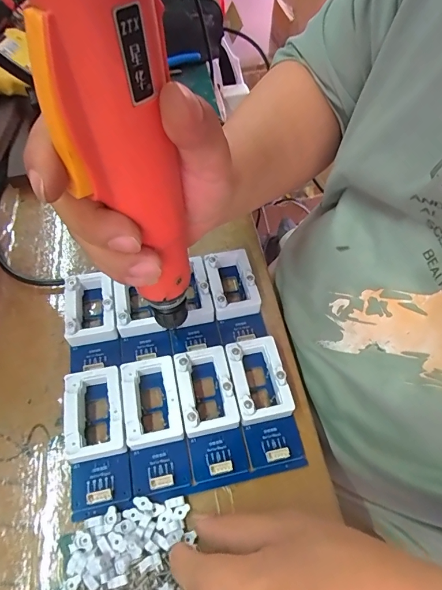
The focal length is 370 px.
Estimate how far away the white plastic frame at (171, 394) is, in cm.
27.8
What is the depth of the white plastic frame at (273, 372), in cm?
28.8
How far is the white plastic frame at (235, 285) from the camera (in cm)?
33.4
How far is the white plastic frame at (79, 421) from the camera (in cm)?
27.3
